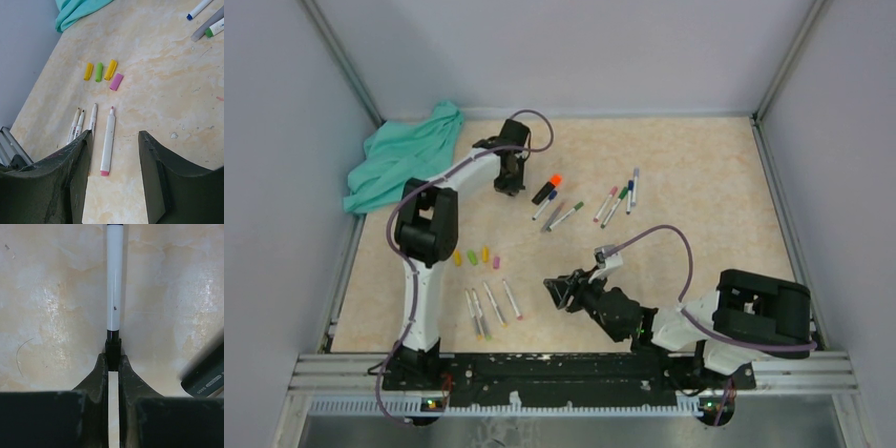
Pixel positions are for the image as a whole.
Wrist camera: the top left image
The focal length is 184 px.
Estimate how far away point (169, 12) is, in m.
0.317
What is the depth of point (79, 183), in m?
0.107
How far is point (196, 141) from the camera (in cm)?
20.6
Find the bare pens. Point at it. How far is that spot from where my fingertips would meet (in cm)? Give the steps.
Where the fingertips would meet: pixel (115, 138), depth ≈ 14.9 cm
Bare pens: pixel (107, 144), depth ≈ 27.6 cm
Ahead = object depth - fingertip depth = 27.6 - 14.9 = 12.7 cm
Right of the fingertips ≈ -1.6 cm
Down from the fingertips ≈ 2.6 cm
Total distance = sqrt(ahead^2 + right^2 + down^2) = sqrt(12.7^2 + (-1.6)^2 + 2.6^2) = 13.1 cm
